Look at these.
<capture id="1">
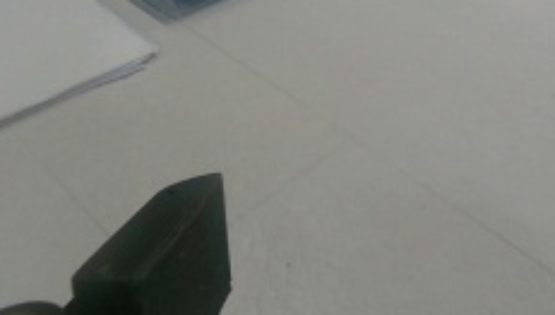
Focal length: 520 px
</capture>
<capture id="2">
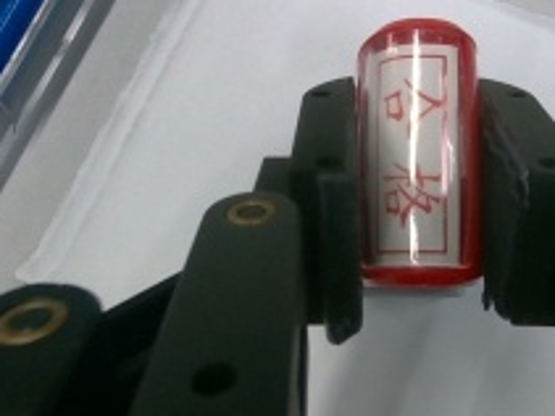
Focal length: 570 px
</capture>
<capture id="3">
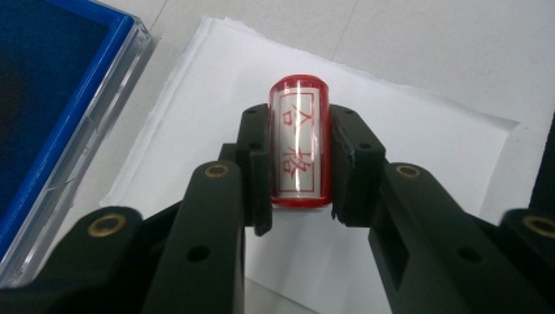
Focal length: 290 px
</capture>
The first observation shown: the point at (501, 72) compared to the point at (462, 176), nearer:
The point at (462, 176).
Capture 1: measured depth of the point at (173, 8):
11 in.
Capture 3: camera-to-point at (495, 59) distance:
6 in.
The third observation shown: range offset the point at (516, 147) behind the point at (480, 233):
3 in.
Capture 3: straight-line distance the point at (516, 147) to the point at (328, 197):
4 in.
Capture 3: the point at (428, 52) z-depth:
6 in.
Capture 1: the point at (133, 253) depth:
3 in.
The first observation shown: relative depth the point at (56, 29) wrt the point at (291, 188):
3 in.
